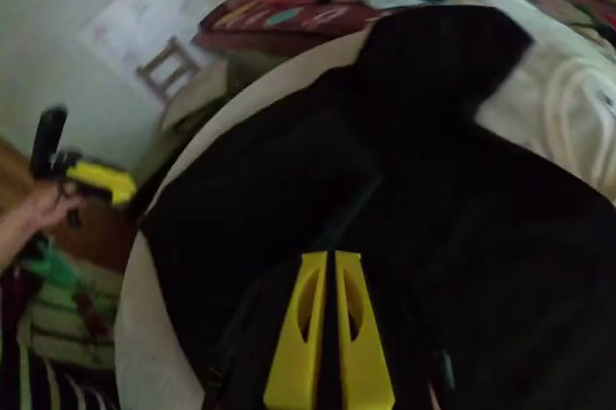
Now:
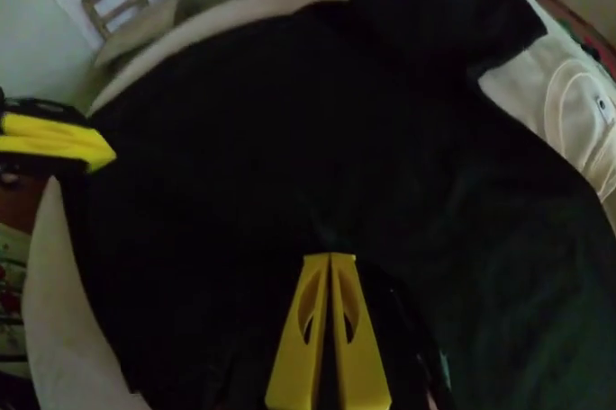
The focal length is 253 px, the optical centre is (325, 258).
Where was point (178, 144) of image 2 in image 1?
[234, 214]
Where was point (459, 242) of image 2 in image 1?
[462, 278]
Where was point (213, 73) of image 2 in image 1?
[255, 151]
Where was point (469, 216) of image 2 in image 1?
[472, 252]
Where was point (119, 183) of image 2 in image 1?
[192, 245]
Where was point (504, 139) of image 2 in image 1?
[507, 170]
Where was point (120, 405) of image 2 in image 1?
out of view
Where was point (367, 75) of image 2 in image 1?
[376, 135]
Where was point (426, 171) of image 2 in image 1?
[430, 216]
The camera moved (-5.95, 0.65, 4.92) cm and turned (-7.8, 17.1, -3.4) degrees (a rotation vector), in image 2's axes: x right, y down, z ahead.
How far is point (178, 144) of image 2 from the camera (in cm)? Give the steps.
In image 1: (234, 214)
Lens distortion: too large to triangulate
Depth by eye ~ 22.9 cm
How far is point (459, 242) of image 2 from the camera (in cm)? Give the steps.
In image 1: (462, 278)
Lens distortion: too large to triangulate
Depth by eye ~ 20.8 cm
